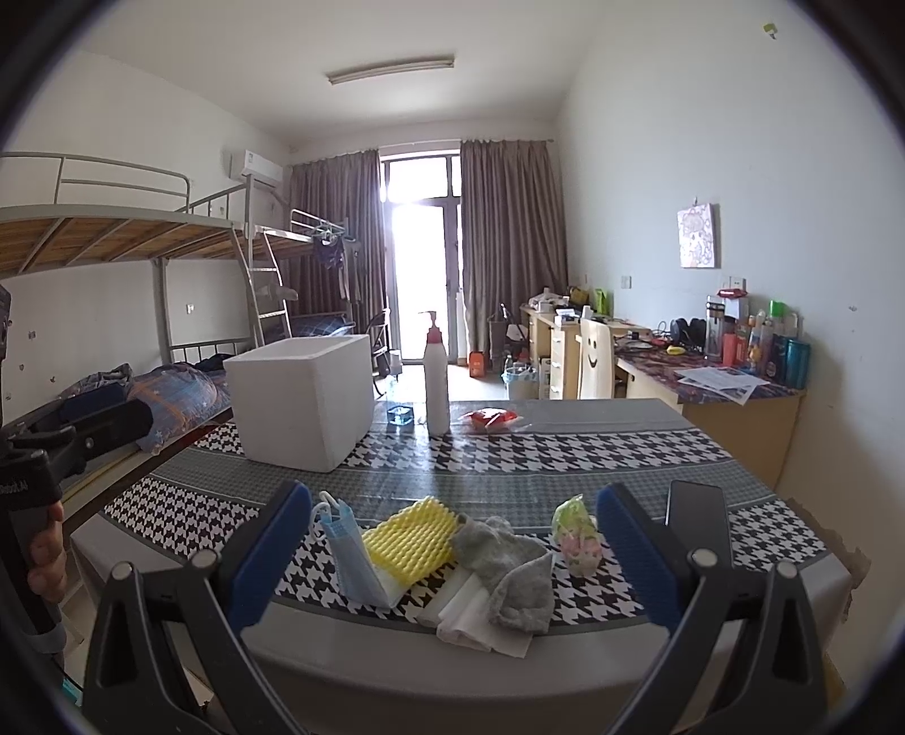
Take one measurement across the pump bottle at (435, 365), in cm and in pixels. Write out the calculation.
Physical size: about 19.8 cm
Edges: (433, 311), (438, 436)
Size in pixels = sqrt((438 - 433)^2 + (436 - 311)^2) = 125 px
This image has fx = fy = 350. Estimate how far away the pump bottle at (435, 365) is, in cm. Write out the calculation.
Distance from the camera = focal length * physical size / size in pixels = 350 * 19.8 / 125 = 55.4 cm
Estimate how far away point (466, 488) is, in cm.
40.9
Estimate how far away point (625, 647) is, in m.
0.174
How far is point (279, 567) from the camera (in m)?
0.078
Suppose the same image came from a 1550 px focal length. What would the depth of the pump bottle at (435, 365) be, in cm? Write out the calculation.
Distance from the camera = focal length * physical size / size in pixels = 1550 * 19.8 / 125 = 245.5 cm
